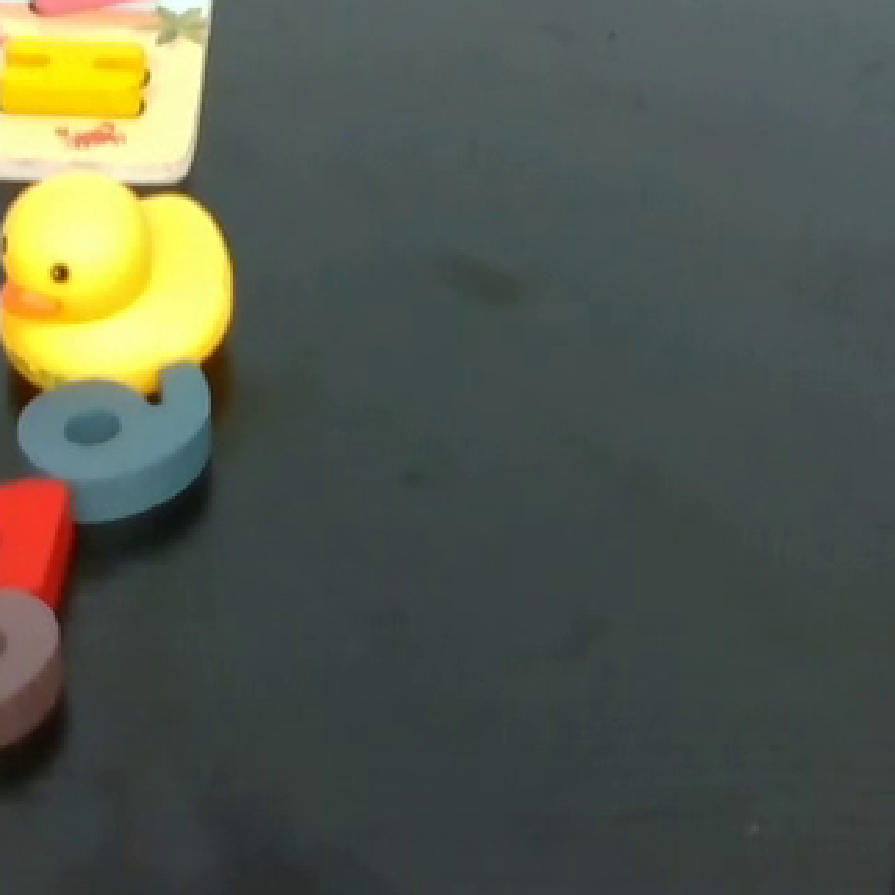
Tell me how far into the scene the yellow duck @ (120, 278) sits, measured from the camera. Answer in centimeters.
29.7 cm.

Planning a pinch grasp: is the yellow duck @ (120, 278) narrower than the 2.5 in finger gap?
Yes.

